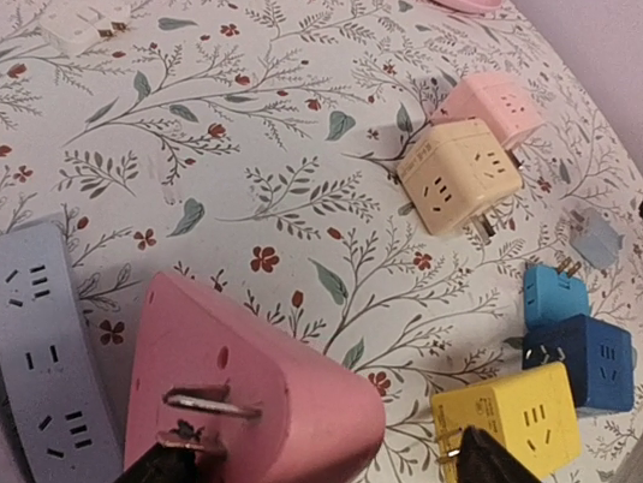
> Camera distance of point (182, 477)? Use cm.
I'd estimate 8.0 cm.
> How far from the camera would you say point (28, 176) is? Use cm.
I'd estimate 20.2 cm.
> Estimate the camera's range to point (618, 383). Use cm.
That's 20.4 cm.
> Camera-to-point (67, 6) range? Use cm.
The depth is 24.2 cm.
